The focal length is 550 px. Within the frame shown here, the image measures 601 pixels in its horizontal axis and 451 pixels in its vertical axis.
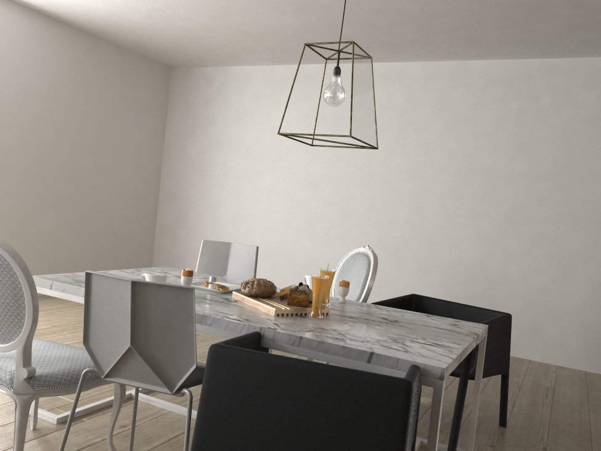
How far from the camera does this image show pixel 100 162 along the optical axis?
526 centimetres

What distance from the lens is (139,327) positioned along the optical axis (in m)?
1.59

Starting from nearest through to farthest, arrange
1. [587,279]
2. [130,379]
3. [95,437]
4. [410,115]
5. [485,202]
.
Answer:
1. [130,379]
2. [95,437]
3. [587,279]
4. [485,202]
5. [410,115]

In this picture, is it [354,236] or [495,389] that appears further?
[354,236]

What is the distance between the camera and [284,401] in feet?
4.71

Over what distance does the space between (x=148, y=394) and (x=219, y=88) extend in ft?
12.3

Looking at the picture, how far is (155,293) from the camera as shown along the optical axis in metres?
1.56

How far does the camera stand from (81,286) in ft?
7.32

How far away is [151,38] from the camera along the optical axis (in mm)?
4943

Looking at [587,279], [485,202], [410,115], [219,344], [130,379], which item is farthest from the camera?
[410,115]

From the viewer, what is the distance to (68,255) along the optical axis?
5037 millimetres

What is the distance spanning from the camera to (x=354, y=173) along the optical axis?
5000 millimetres

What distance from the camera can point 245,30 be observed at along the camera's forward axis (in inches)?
174

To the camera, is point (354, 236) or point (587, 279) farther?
point (354, 236)

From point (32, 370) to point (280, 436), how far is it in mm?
862

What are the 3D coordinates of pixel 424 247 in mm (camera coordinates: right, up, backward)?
(1067, -186, -4693)

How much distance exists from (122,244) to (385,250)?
8.84 feet

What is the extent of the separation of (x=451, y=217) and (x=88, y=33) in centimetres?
362

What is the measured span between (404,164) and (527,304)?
5.04 feet

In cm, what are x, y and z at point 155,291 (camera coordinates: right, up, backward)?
(-41, -19, -156)

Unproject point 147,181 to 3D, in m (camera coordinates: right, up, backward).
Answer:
(-1.63, 0.47, -5.84)

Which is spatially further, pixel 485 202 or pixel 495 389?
pixel 485 202

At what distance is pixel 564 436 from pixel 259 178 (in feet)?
11.7
